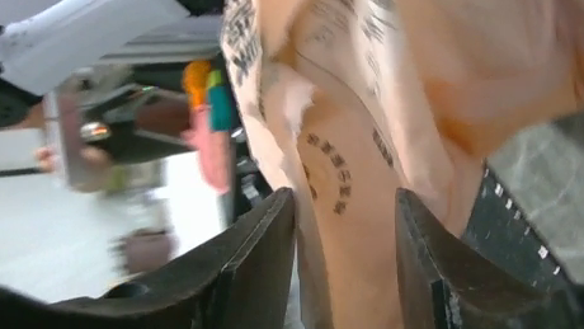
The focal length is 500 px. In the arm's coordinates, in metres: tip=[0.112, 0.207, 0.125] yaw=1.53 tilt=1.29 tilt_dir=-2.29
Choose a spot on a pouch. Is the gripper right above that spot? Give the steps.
Pouch: at (391, 23)
Going straight down, the gripper lands at: (453, 182)
Gap right in the image ~ -0.002 m
Gap up in the image ~ 0.051 m
Image right, in the arm's axes = (cos(yaw), sin(yaw)) = (cos(1.53), sin(1.53)) = (0.041, 0.999)
Image up, in the arm's axes = (-sin(yaw), cos(yaw)) = (-0.999, 0.041)
Move = gap right * image right + gap up * image up = -0.002 * (0.041, 0.999) + 0.051 * (-0.999, 0.041) = (-0.051, 0.000) m
Target = tip + move = (0.112, 0.207) + (-0.051, 0.000) = (0.061, 0.207) m
Length of the move = sqrt((-0.051)**2 + 0.000**2) = 0.051 m
Lined up (within 0.02 m)? 0.051 >= 0.02, so no
